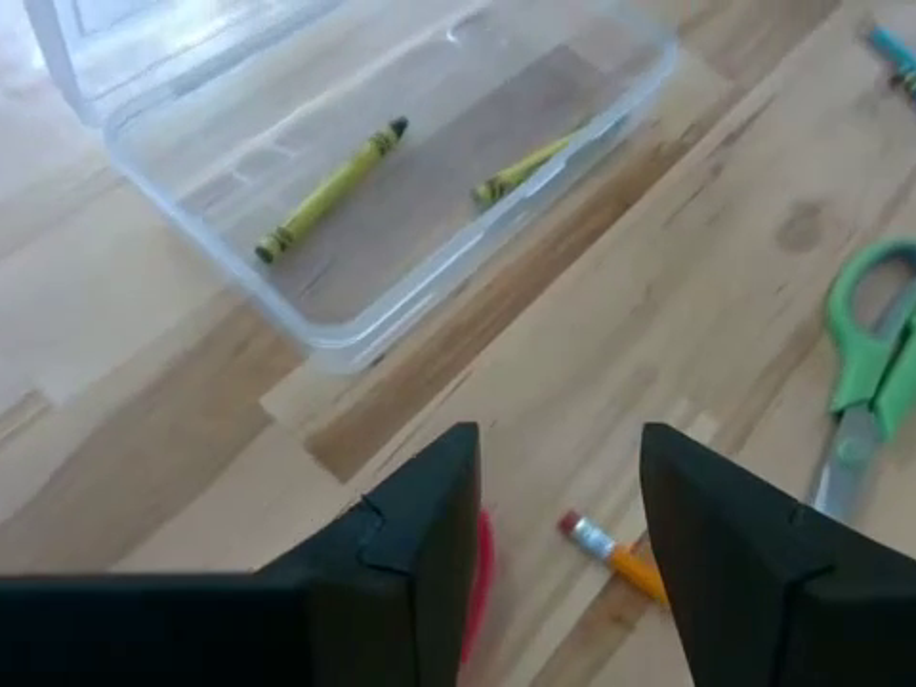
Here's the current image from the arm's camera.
Q1. How far should you strafe to line up with the orange pencil seen at (598, 544)? [inches]
A1. 0.7 in to the right.

Q2. In image space from the wrist cam, does the gripper go up or down toward the orange pencil seen at (598, 544)?
A2. Down.

Q3. How far away does the orange pencil seen at (598, 544) sit from the point where this was shot? [inches]
A3. 8.2 in.

